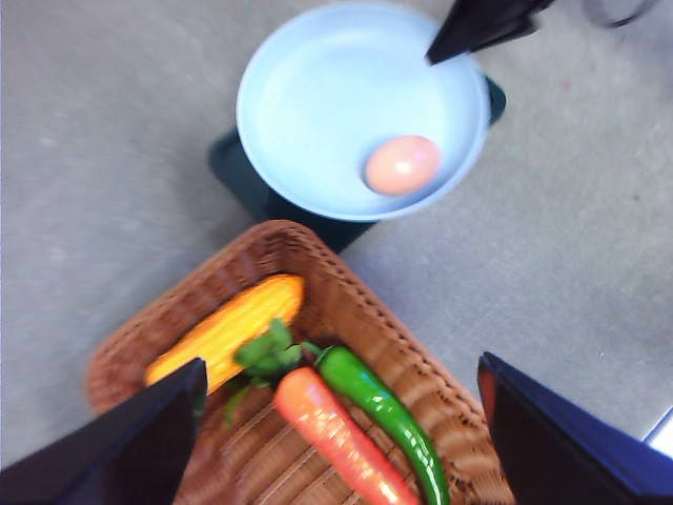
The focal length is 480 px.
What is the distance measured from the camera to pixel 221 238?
44.3cm

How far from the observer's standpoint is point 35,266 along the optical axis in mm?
439

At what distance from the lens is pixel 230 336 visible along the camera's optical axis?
1.148ft

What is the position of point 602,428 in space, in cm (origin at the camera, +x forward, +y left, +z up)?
(8.7, -4.6, -3.2)

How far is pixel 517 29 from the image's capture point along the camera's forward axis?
13.69 inches

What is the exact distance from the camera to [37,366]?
0.405m

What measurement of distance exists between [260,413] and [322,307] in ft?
0.313

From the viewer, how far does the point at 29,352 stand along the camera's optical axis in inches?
16.12

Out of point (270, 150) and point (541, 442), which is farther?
point (270, 150)

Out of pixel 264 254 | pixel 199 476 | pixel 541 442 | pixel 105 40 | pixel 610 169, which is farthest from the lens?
pixel 105 40

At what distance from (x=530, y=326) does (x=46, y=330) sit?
415 millimetres

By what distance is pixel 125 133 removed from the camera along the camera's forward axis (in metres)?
0.490

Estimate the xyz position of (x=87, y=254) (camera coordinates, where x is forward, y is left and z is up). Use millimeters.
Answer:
(442, 241, -2)

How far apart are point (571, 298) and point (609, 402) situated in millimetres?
87

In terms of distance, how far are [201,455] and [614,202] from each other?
415mm

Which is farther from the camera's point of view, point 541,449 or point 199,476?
point 199,476

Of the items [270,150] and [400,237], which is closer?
[270,150]

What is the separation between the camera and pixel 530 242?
0.433 metres

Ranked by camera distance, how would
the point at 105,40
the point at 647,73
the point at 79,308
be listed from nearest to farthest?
1. the point at 79,308
2. the point at 647,73
3. the point at 105,40

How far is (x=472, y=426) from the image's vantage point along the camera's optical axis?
12.78 inches

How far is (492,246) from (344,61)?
20.5 centimetres

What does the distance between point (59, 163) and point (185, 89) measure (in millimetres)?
145

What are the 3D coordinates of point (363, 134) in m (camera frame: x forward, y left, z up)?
(0.373, -0.010, 0.092)
